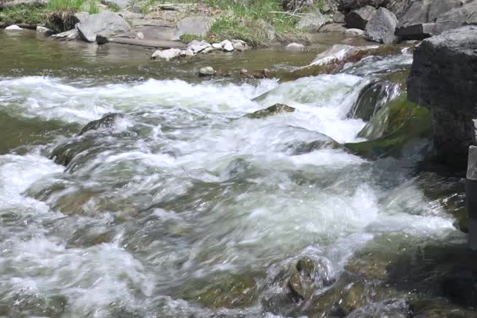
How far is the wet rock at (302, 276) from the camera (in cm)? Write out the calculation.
Edges: (313, 259), (294, 298)
Actual size ~ 26.4 cm
Size in pixels = sqrt((313 - 294)**2 + (298 - 259)**2) = 43 px
Focal length ~ 700 px
Distance from the camera = focal length * actual size / size in pixels = 700 * 26.4 / 43 = 429.8 cm
